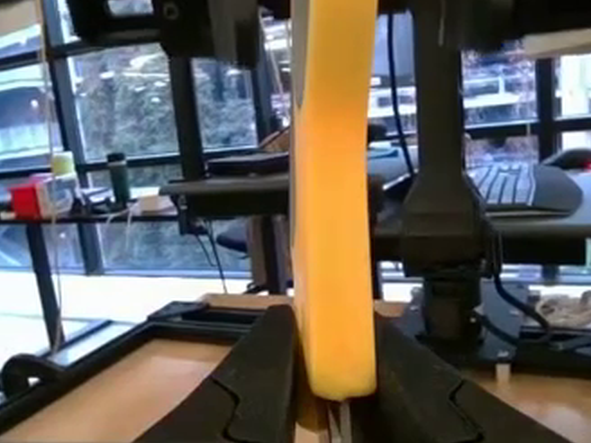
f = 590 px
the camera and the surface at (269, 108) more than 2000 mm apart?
yes
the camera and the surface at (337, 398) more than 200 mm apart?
no
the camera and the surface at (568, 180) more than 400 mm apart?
yes
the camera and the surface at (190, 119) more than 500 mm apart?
yes
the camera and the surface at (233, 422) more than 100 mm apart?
no
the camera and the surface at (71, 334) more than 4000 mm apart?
no
